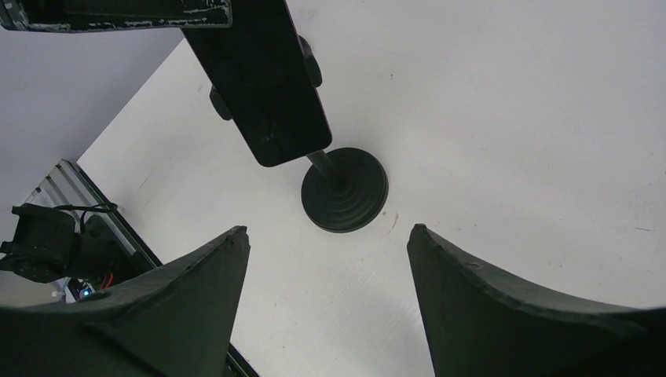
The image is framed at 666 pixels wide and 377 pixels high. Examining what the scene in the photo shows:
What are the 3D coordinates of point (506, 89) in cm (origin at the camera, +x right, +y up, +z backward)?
(21.0, 12.3, -40.7)

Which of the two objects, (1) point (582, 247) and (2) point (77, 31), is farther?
(1) point (582, 247)

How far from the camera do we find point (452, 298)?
0.325 ft

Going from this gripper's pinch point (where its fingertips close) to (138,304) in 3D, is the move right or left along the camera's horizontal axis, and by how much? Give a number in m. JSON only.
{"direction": "left", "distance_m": 0.037}

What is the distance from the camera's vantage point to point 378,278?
37.5cm

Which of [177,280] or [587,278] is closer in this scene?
[177,280]

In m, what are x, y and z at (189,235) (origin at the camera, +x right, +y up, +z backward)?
(-0.211, -0.064, -0.495)

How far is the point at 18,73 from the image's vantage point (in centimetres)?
57.2

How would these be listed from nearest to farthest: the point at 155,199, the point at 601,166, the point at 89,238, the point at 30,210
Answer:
the point at 601,166 → the point at 30,210 → the point at 89,238 → the point at 155,199

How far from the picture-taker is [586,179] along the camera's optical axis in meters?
0.338

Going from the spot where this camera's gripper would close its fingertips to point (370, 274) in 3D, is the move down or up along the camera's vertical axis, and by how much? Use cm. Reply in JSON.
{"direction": "down", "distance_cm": 7.5}

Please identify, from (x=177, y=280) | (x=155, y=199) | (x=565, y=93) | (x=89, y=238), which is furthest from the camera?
(x=155, y=199)

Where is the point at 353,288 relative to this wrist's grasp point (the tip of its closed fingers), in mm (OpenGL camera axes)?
(24, -91, -231)

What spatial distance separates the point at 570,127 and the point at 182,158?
0.548 m

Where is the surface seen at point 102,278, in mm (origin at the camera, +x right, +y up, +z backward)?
(-338, -127, -491)

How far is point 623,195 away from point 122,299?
0.409 meters

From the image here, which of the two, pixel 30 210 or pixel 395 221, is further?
pixel 30 210

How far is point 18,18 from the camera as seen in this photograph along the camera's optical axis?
4.92 inches

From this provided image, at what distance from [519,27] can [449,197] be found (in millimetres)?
251

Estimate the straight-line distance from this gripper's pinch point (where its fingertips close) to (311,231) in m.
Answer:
0.281

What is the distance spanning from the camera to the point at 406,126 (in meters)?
0.438

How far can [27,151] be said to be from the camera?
626mm

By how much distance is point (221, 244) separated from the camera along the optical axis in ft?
0.375

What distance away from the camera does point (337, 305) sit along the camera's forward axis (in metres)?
0.379

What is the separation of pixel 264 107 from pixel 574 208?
311 millimetres

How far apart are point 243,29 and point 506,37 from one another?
14.45 inches

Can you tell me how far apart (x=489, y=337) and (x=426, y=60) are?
1.494 feet
